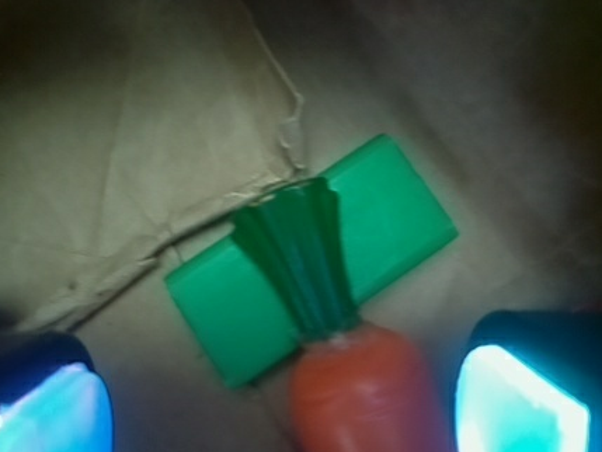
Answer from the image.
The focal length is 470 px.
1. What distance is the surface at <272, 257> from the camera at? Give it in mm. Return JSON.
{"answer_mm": 95}
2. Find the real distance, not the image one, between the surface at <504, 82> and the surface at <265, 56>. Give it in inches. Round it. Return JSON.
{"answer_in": 2}
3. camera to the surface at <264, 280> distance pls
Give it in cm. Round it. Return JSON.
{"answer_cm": 10}
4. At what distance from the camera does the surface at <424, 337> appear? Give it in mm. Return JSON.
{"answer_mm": 115}
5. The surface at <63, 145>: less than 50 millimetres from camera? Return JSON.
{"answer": false}
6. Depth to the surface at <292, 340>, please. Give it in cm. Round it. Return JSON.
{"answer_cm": 10}
